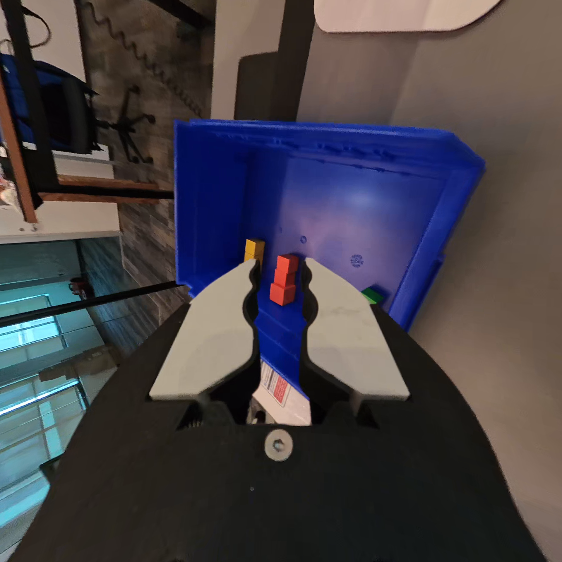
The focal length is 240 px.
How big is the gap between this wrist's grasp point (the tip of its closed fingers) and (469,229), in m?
0.165

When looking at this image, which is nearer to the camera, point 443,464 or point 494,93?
point 443,464

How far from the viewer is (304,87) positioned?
263 mm

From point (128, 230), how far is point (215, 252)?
357.0 centimetres

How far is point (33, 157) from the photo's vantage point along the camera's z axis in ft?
3.243

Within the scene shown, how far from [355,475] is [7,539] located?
18.312 feet

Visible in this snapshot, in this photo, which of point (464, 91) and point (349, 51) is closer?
point (464, 91)

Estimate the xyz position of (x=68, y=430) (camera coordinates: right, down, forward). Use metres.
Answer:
(-3.829, 2.698, 4.257)

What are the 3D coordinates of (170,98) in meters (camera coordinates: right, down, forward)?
(-0.882, -1.461, 1.888)

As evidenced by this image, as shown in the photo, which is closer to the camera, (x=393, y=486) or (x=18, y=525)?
(x=393, y=486)

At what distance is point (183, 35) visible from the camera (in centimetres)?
162.5

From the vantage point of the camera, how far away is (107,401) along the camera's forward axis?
6.0cm

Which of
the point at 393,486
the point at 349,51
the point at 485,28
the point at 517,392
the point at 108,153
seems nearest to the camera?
the point at 393,486

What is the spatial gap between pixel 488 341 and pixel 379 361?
0.644 feet

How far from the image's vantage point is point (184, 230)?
0.325 m

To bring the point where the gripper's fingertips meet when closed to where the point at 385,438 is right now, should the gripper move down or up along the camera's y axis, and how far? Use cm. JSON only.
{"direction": "down", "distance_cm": 4.4}

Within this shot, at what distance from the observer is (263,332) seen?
0.919 feet

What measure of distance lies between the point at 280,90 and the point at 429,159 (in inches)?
8.70

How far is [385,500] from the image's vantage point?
4.2cm

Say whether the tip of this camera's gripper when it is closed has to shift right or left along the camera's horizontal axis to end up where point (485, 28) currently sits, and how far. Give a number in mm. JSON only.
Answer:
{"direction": "right", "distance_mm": 143}

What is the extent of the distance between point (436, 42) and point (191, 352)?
0.277 metres

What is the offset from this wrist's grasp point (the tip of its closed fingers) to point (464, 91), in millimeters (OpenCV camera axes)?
(138, -133, 35)

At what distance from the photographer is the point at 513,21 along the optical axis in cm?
15.5

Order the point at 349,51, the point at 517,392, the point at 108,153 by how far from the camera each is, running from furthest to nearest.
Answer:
the point at 108,153
the point at 349,51
the point at 517,392

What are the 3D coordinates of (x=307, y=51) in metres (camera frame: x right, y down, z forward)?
(0.028, -0.245, 0.252)

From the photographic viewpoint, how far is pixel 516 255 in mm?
177

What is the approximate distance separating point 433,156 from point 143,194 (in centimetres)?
185.2
